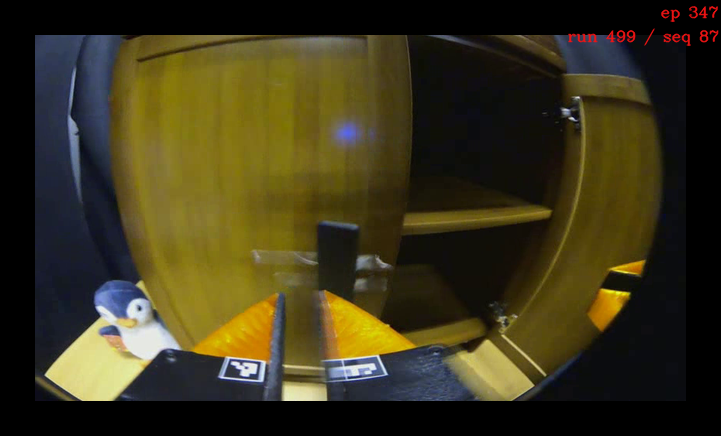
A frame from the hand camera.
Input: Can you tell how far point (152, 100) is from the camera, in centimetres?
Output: 11.6
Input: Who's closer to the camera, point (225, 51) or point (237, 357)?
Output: point (237, 357)
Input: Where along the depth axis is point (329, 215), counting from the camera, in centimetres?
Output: 17.7
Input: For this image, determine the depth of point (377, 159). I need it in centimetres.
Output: 16.5
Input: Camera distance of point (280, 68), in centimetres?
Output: 12.6
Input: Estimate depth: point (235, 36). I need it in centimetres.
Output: 10.8
